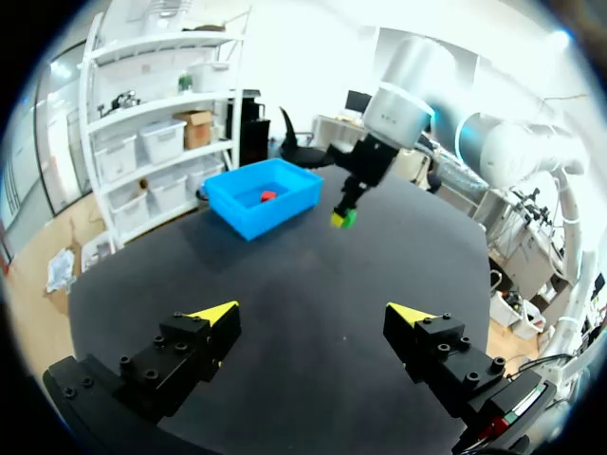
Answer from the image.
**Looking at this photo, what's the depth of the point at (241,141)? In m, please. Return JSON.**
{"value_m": 1.572}

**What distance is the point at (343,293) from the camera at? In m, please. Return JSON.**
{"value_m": 0.315}

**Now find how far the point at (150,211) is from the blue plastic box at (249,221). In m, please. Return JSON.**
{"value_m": 1.347}

